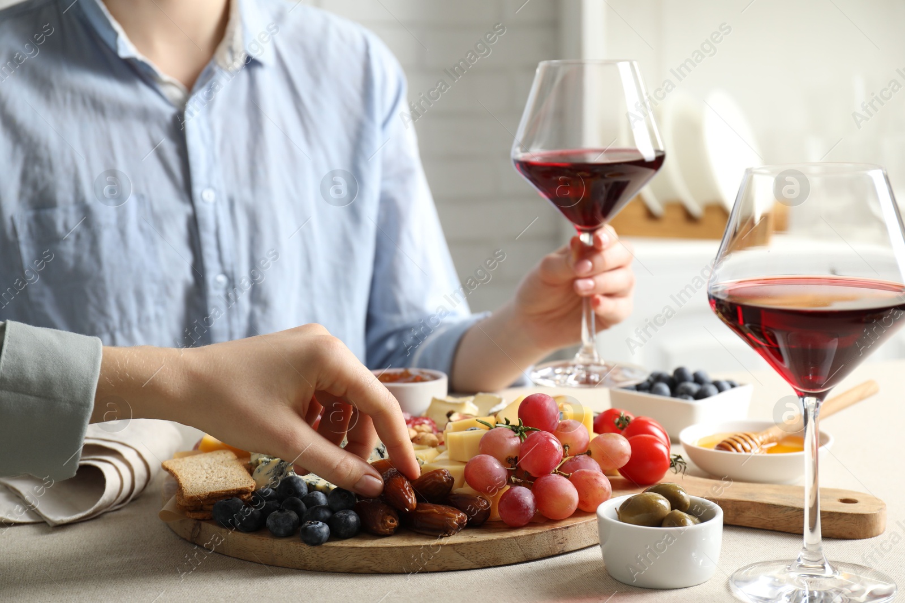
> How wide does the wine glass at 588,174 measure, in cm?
The wine glass at 588,174: about 10.2 cm.
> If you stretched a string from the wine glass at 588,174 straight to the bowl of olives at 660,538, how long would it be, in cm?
33.4 cm or so.
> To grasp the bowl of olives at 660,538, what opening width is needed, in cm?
Somewhere near 6.8 cm.
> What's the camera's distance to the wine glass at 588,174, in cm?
It's about 95.7 cm away.
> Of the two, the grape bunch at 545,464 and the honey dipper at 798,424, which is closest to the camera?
The grape bunch is in front.
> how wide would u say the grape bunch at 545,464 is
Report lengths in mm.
It measures about 99 mm.
